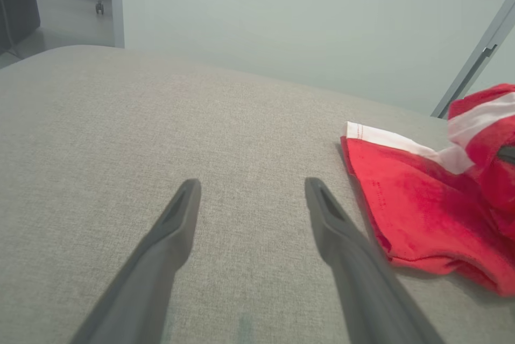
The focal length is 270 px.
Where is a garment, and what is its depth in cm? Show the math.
Position in the image: (475, 216)
Opposite edges: (460, 99), (509, 295)
Apparent span = sqrt((509 - 460)^2 + (295 - 99)^2) = 202 px
True span: about 16.2 cm
Depth = focal length * true span / apparent span = 270 * 16.2 / 202 = 21.7 cm
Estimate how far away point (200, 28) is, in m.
0.660
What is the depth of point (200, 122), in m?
0.292
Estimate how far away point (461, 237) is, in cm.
21.1
